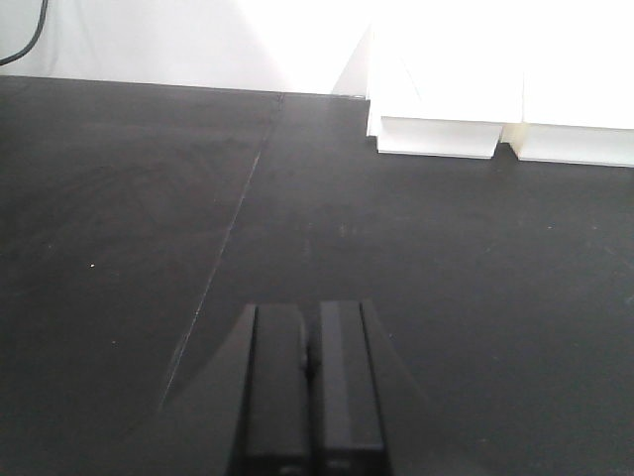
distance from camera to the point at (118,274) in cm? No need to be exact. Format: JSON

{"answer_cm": 37}

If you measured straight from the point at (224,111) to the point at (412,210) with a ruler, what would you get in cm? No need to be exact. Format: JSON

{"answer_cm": 33}

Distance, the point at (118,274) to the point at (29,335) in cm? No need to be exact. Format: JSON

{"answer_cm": 7}

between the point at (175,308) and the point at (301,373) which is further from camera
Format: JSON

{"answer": "point at (175,308)"}

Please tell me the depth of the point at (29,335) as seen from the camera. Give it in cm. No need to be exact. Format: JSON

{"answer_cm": 32}

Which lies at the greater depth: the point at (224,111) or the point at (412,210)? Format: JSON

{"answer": "point at (224,111)"}

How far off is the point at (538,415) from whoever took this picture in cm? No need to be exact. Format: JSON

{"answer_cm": 28}

